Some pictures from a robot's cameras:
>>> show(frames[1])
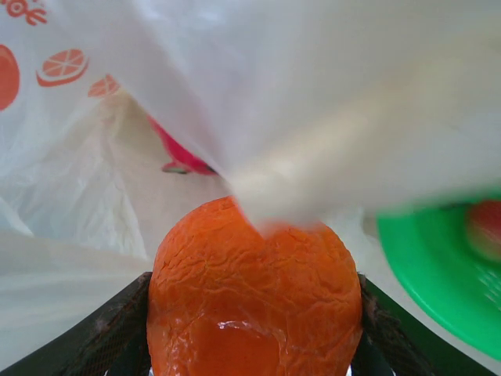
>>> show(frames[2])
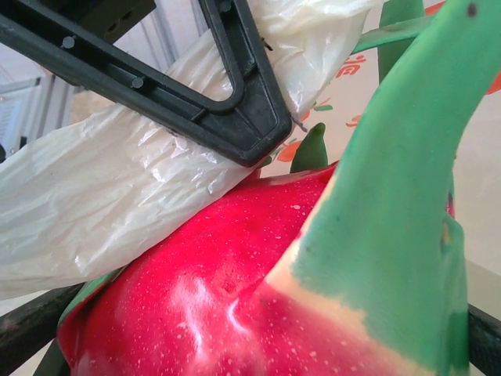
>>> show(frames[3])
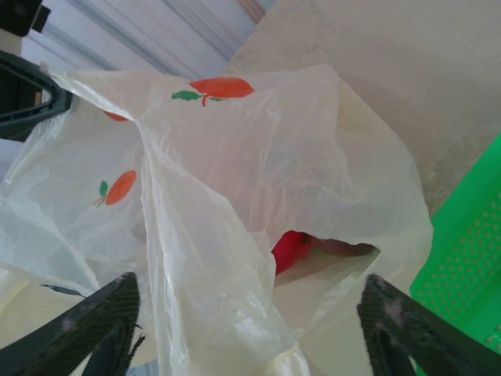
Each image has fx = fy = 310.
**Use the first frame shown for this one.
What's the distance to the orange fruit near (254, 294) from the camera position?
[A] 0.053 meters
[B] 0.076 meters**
B

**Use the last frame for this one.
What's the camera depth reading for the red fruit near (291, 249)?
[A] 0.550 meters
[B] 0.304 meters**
B

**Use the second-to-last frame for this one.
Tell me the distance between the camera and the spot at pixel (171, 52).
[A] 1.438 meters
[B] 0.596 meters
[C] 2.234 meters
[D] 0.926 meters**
B

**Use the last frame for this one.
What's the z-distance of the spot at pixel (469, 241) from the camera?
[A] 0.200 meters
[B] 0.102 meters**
A

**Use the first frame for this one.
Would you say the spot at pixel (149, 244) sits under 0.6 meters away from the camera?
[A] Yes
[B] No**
A

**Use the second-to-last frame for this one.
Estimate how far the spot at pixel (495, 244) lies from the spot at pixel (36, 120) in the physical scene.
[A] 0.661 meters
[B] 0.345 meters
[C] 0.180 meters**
A

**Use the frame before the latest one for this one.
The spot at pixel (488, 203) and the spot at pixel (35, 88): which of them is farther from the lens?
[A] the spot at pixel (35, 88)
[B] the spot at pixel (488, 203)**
A

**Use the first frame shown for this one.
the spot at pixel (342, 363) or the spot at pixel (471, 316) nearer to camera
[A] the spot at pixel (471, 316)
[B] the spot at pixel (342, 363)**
B

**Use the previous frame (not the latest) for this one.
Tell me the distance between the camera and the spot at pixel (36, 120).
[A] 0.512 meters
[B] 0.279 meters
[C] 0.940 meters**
A

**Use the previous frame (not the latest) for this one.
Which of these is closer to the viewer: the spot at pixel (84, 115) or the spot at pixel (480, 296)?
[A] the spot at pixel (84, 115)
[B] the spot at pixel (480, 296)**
B

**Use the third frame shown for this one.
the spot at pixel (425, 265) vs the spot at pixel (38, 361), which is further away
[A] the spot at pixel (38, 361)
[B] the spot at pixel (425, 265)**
B

